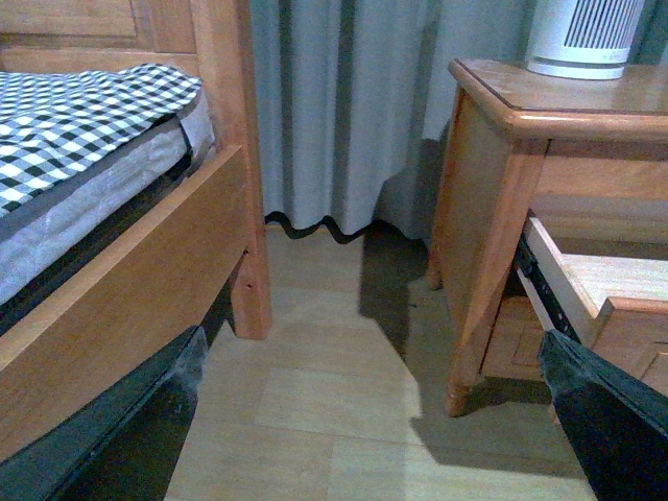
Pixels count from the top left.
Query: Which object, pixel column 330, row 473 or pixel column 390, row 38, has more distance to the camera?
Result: pixel column 390, row 38
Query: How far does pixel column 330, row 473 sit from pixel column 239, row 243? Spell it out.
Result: thirty-six centimetres
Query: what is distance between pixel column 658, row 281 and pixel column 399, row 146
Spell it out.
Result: sixty-nine centimetres
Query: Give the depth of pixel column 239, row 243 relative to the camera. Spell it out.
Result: sixty-two centimetres
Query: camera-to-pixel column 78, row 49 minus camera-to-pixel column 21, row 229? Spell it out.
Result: twenty-eight centimetres
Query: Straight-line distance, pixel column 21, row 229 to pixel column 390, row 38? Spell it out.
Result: eighty-three centimetres
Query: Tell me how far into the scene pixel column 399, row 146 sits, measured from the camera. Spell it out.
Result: one hundred four centimetres
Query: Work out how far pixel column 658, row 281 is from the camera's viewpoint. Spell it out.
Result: forty-four centimetres
